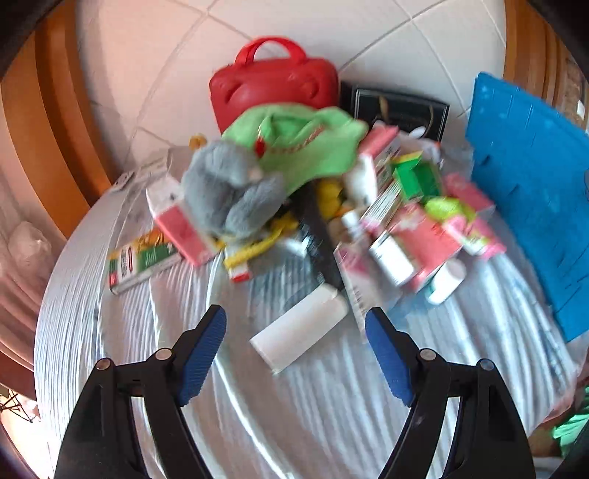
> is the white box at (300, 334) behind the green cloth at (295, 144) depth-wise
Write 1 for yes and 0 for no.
0
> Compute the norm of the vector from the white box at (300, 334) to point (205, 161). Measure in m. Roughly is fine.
0.20 m
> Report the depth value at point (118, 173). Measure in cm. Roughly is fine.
60 cm
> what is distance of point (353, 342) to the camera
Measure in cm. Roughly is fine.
23 cm
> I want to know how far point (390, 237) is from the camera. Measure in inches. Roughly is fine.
10 in
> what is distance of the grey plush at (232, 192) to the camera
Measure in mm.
230 mm
